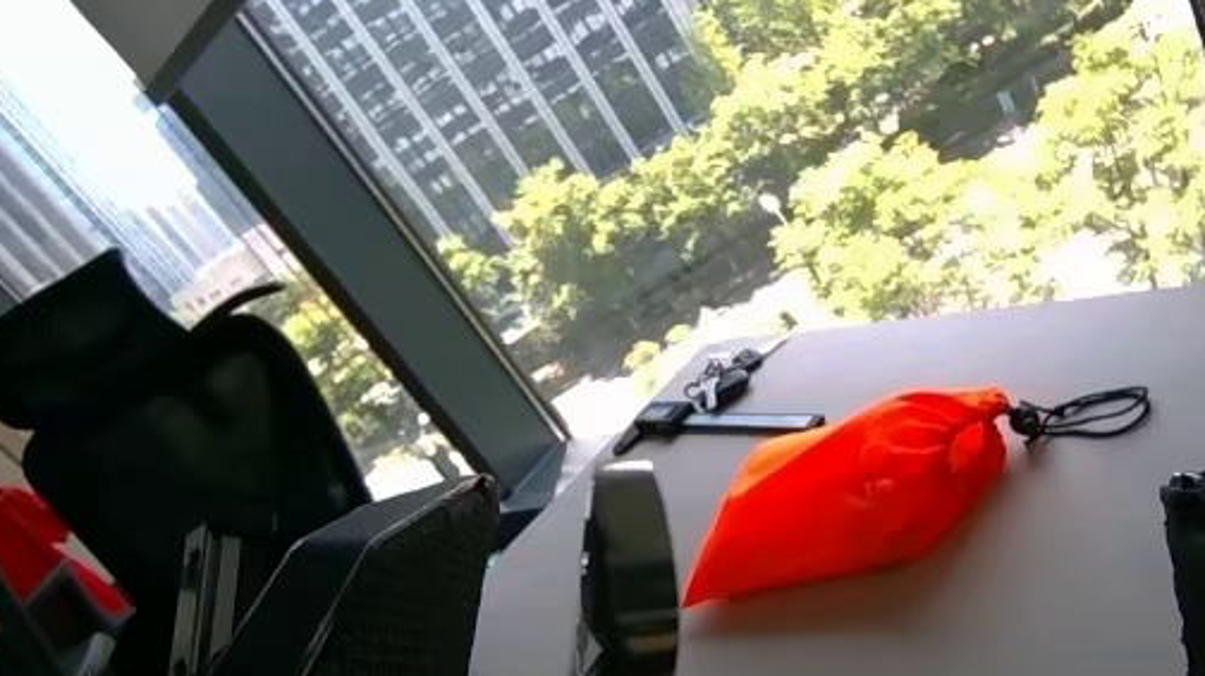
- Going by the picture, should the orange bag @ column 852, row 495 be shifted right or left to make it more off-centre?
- Right
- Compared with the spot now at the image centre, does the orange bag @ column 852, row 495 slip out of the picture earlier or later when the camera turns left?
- Earlier
